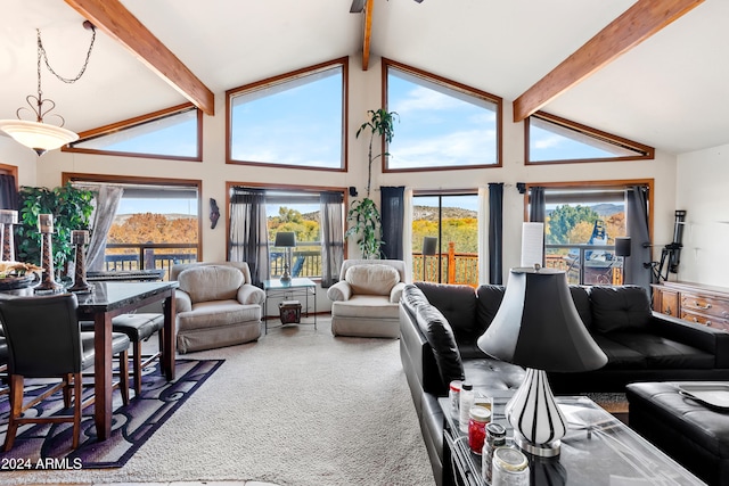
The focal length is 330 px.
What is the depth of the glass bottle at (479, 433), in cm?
123.5
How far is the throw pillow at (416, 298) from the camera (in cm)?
285.4
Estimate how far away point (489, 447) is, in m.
1.102
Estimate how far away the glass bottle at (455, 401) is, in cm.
151.1
